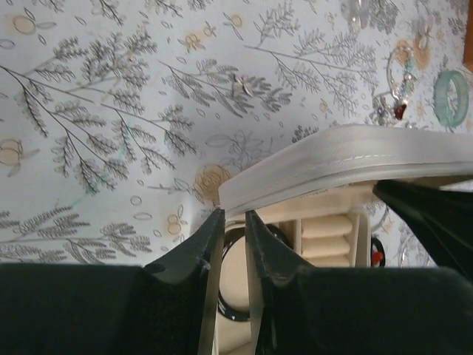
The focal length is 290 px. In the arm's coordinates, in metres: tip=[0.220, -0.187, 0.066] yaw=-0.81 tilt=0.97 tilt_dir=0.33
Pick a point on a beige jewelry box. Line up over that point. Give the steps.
Beige jewelry box: at (324, 225)
Going straight down, the gripper lands at: (187, 206)
Gap right in the picture: about 0.103 m
Gap up in the picture: about -0.018 m
Picture right, in the arm's axes = (cos(yaw), sin(yaw)) = (cos(-0.81), sin(-0.81)) = (0.689, -0.724)
Picture up, in the arm's axes = (-sin(yaw), cos(yaw)) = (0.724, 0.689)
Move = gap right * picture right + gap up * picture up = 0.103 * (0.689, -0.724) + (-0.018) * (0.724, 0.689) = (0.058, -0.087) m
Goal = tip + move = (0.220, -0.187) + (0.058, -0.087) = (0.278, -0.274) m
Distance to move = sqrt(0.058^2 + (-0.087)^2) = 0.105 m
Lined up before moving (within 0.02 m)? 0.105 >= 0.02, so no
